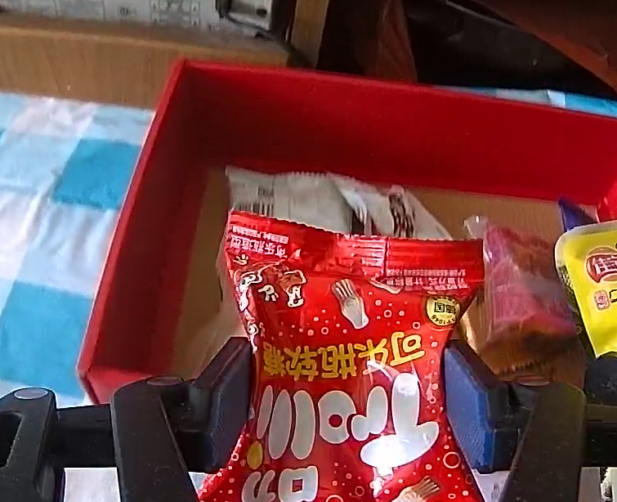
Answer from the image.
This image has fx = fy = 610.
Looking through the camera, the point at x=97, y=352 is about 0.208 m away.
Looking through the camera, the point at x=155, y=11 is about 0.377 m away.
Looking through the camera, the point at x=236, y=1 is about 0.376 m away.
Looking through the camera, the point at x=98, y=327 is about 0.211 m away.
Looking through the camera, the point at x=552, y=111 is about 0.321 m away.
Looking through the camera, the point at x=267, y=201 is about 0.314 m away.
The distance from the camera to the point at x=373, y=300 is 0.157 m.
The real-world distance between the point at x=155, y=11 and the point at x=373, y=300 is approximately 0.304 m.
